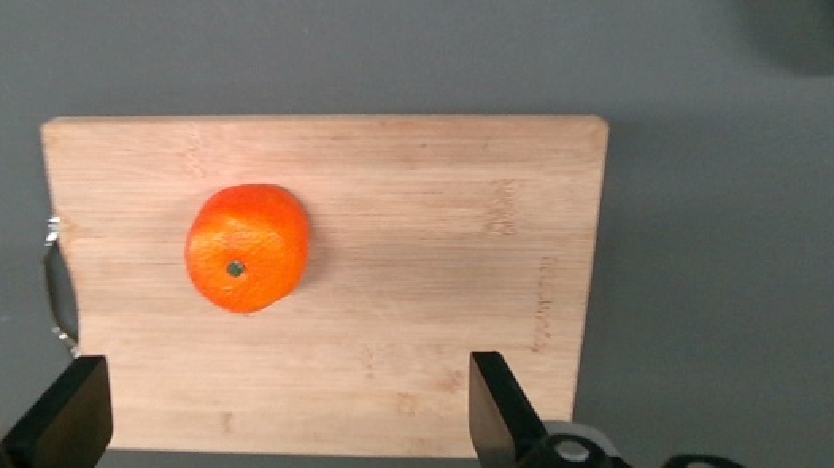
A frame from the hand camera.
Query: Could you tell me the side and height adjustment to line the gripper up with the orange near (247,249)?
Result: 34 millimetres to the left and 1 millimetre up
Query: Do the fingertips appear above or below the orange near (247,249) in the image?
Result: below
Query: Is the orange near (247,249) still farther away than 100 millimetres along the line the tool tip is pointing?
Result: yes
